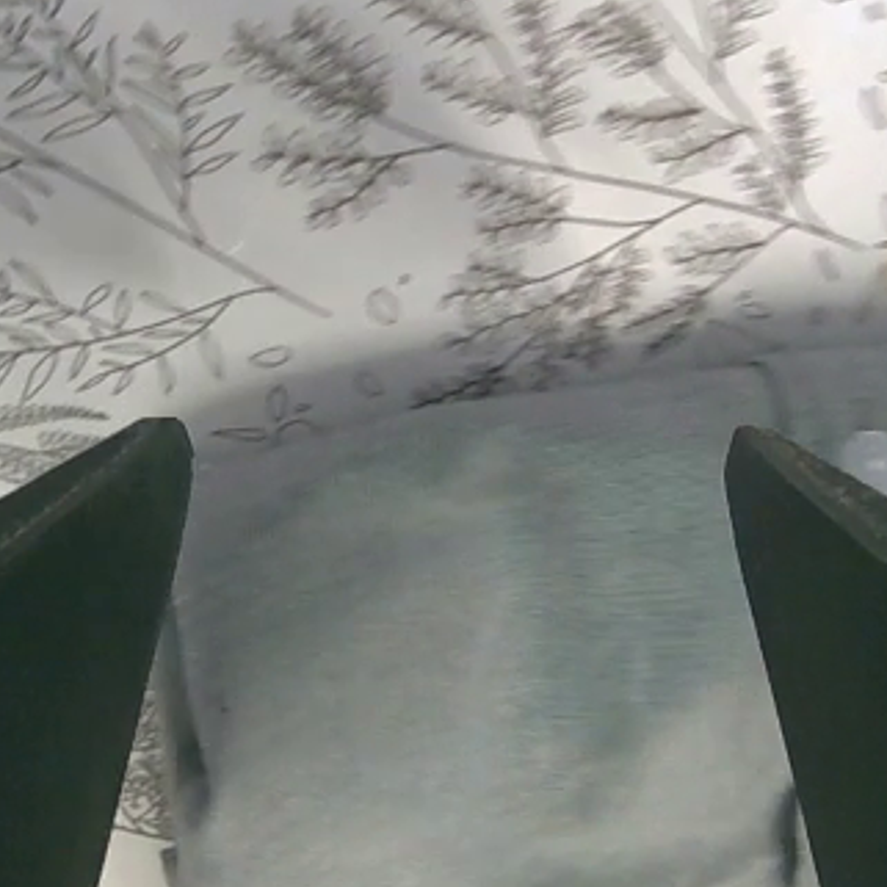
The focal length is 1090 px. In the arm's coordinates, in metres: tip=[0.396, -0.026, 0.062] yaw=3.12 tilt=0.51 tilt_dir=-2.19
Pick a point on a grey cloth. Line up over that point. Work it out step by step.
Grey cloth: pixel (471, 694)
Where the gripper would land: (384, 317)
Offset right in the image: about 0.002 m
Offset up in the image: about -0.047 m
Image right, in the arm's axes = (cos(yaw), sin(yaw)) = (cos(3.12), sin(3.12)) = (-1.000, 0.022)
Image up, in the arm's axes = (-sin(yaw), cos(yaw)) = (-0.022, -1.000)
Move = offset right * image right + offset up * image up = 0.002 * (-1.000, 0.022) + (-0.047) * (-0.022, -1.000) = (-0.001, 0.047) m
Goal = tip + move = (0.396, -0.026) + (-0.001, 0.047) = (0.395, 0.021) m
Distance to move = sqrt((-0.001)^2 + 0.047^2) = 0.047 m
Lined up already (within 0.02 m)? 0.047 >= 0.02, so no
